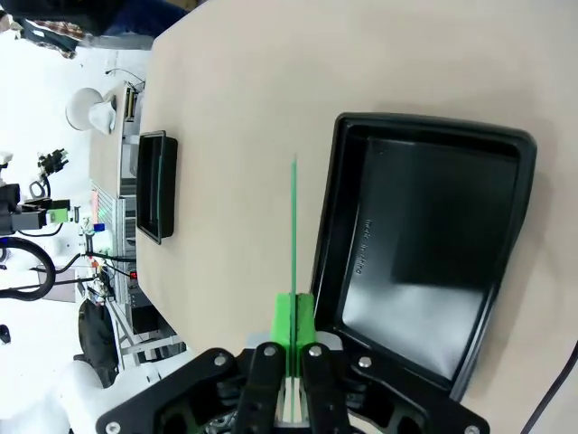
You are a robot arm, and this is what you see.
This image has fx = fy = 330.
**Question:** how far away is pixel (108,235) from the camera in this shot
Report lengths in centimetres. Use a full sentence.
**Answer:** The estimated depth of pixel (108,235) from the camera is 158.4 centimetres.

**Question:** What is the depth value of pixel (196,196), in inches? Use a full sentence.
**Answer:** Looking through the camera, pixel (196,196) is about 18.1 inches away.

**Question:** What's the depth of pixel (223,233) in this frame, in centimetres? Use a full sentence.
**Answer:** Seen from the camera, pixel (223,233) lies at a depth of 40.9 centimetres.

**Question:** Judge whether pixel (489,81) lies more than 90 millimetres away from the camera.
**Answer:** Yes

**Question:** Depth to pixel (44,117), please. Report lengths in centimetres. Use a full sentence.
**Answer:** The estimated depth of pixel (44,117) from the camera is 224.1 centimetres.

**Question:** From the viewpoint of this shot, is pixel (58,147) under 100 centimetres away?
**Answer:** No

